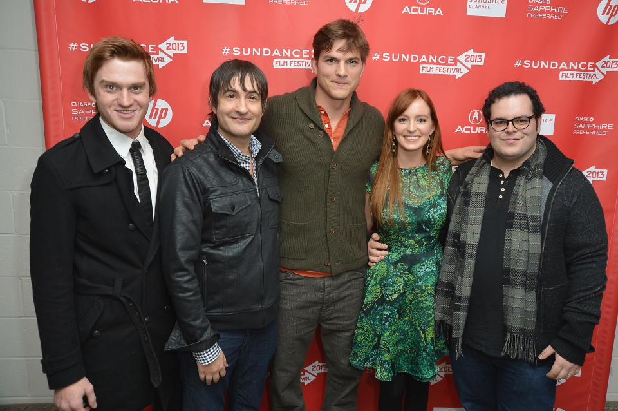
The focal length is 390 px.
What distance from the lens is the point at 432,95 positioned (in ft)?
7.25

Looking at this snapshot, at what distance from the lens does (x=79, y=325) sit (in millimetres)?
1315

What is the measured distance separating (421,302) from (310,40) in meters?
1.47

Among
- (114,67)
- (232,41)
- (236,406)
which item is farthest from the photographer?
(232,41)

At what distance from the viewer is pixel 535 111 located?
1567mm

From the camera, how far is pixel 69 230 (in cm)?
125

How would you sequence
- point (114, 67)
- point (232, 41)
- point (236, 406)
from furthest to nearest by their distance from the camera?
point (232, 41) → point (236, 406) → point (114, 67)

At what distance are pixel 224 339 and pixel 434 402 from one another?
1.62 meters

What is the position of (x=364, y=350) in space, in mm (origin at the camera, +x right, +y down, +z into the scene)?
(269, 698, 1866)

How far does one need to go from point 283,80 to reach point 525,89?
3.92 ft

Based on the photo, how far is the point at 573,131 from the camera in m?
2.22

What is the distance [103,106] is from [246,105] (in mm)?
495

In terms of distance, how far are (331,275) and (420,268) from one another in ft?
1.35

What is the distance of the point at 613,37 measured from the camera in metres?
2.14

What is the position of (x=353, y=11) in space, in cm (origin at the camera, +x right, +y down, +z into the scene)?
(24, -105, 209)

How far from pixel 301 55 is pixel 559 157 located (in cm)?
135

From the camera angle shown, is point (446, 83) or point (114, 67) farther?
point (446, 83)

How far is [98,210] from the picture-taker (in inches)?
50.6

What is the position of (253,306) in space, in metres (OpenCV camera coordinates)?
(-0.22, 0.40, 1.54)

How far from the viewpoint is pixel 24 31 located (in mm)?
2066

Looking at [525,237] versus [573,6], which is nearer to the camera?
[525,237]

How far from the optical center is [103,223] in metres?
1.30

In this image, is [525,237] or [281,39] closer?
[525,237]
